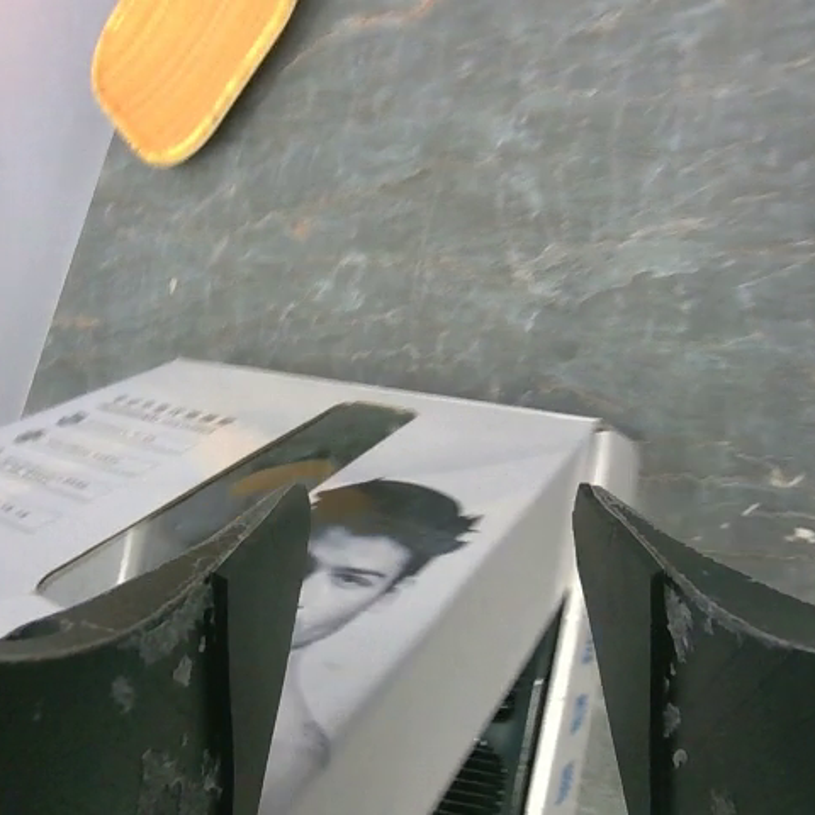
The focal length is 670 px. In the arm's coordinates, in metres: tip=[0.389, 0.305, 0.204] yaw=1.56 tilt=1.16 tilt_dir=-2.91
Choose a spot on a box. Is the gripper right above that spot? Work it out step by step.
Box: pixel (444, 573)
Spot straight below the gripper: (640, 533)
Gap right in the picture ≈ -0.022 m
Gap up in the picture ≈ -0.016 m
Picture right, in the arm's axes = (cos(yaw), sin(yaw)) = (cos(1.56), sin(1.56)) = (0.011, 1.000)
Picture up, in the arm's axes = (-sin(yaw), cos(yaw)) = (-1.000, 0.011)
Move = gap right × picture right + gap up × picture up = -0.022 × (0.011, 1.000) + (-0.016) × (-1.000, 0.011) = (0.016, -0.022) m
Target = tip + move = (0.389, 0.305) + (0.016, -0.022) = (0.405, 0.283) m
Length of the move = √(0.016² + (-0.022)²) = 0.027 m
Lined up (within 0.02 m)? 0.027 ≥ 0.02, so no
